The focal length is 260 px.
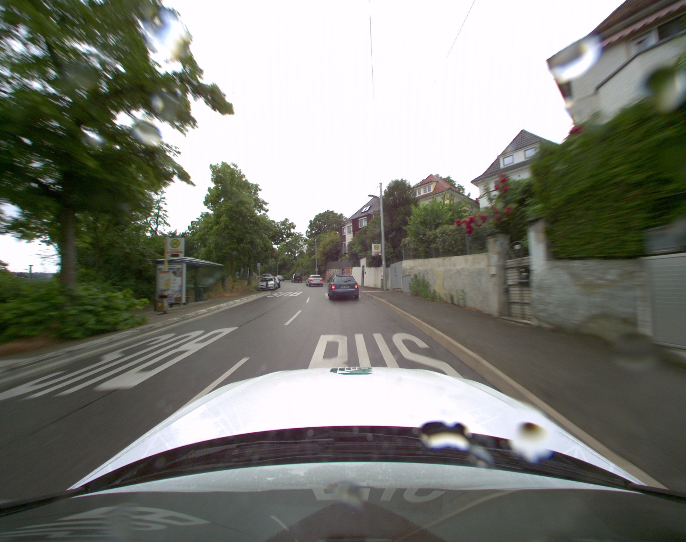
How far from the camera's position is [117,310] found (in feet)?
25.5

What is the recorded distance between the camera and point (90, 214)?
8496 mm

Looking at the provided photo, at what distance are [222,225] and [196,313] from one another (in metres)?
12.0

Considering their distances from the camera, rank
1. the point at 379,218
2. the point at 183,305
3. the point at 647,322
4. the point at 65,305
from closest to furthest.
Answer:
the point at 647,322, the point at 65,305, the point at 183,305, the point at 379,218

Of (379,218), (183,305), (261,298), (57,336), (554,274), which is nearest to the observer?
(554,274)

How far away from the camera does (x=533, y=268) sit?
6115 millimetres

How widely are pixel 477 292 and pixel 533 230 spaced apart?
9.35ft

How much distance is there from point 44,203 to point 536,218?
11794 mm

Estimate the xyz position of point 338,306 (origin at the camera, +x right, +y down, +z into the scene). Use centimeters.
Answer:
(-44, 166, 1150)

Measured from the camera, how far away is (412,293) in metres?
14.9

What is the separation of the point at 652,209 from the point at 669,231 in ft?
1.78

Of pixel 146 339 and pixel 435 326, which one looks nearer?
pixel 435 326

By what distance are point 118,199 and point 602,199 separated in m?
12.5

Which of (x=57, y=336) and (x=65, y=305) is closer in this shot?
(x=57, y=336)

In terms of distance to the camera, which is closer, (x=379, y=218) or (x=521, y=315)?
(x=521, y=315)

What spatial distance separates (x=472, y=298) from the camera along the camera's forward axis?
8724 mm

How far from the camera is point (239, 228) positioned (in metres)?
21.2

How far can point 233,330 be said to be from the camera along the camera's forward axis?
6.87 meters

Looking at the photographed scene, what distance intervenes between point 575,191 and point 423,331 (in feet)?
13.6

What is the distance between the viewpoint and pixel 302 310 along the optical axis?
1066 cm

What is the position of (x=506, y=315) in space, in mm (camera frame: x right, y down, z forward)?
(4530, 1306, 7333)

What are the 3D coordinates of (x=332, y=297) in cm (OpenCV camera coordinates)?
(-84, 154, 1416)

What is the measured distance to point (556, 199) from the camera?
5.38 meters
